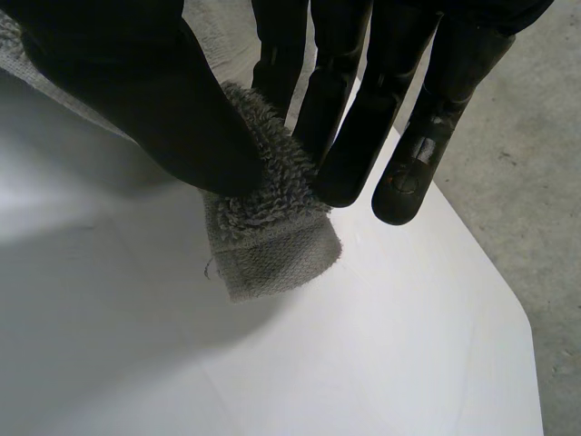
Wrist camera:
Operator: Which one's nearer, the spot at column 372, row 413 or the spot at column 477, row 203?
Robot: the spot at column 372, row 413
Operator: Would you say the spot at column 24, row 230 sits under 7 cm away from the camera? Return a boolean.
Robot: False
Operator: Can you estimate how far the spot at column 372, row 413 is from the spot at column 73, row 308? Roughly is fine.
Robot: About 16 cm.
